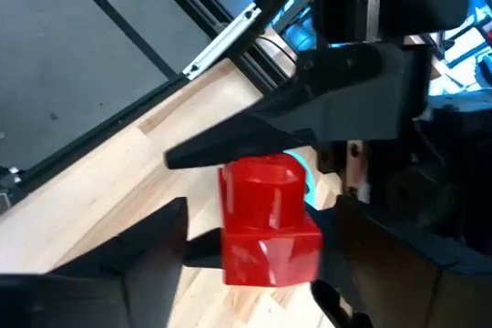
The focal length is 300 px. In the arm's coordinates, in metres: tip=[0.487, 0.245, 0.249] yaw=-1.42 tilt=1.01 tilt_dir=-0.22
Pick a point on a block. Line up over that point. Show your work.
Block: at (267, 223)
Spot straight below the gripper: (268, 212)
Error right in the image ≈ -0.005 m
Error up in the image ≈ -0.007 m
Image right, in the arm's axes = (cos(yaw), sin(yaw)) = (cos(-1.42), sin(-1.42)) = (0.150, -0.989)
Image up, in the arm's axes = (-sin(yaw), cos(yaw)) = (0.989, 0.150)
Move = error right × image right + error up × image up = -0.005 × (0.150, -0.989) + (-0.007) × (0.989, 0.150) = (-0.008, 0.004) m
Goal = tip + move = (0.487, 0.245) + (-0.008, 0.004) = (0.479, 0.249) m
Length of the move = √((-0.008)² + 0.004²) = 0.009 m
Lined up already (within 0.02 m)? 0.009 < 0.02, so yes
